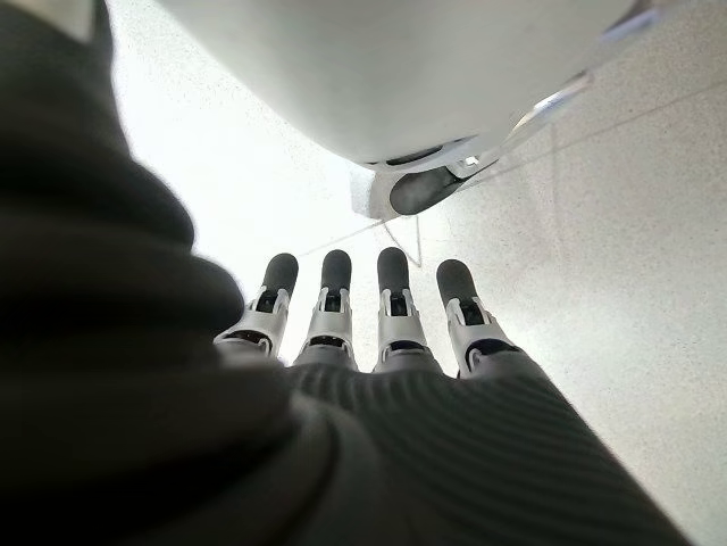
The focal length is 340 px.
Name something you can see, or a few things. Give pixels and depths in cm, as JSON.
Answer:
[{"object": "floor", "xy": [637, 286], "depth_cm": 47.5}]

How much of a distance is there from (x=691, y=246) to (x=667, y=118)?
0.563ft

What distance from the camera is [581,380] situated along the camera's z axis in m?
0.52

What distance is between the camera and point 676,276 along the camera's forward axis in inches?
17.89

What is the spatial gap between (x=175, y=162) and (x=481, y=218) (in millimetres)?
530

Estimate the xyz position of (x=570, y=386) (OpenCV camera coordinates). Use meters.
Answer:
(0.373, 0.177, 0.524)

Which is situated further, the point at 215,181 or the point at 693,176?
the point at 215,181

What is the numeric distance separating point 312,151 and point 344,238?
15.3cm

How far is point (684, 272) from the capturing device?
449 mm

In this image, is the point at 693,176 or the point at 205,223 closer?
the point at 693,176

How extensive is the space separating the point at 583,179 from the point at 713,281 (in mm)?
217

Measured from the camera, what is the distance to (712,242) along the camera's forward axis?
1.409 feet

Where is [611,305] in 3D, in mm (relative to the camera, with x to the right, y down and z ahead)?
(411, 48, 493)

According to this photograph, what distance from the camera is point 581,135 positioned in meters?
0.47

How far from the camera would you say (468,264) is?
1.797 feet

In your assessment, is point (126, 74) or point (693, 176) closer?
point (693, 176)

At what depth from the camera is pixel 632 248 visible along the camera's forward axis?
470 millimetres

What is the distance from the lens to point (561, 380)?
20.76 inches
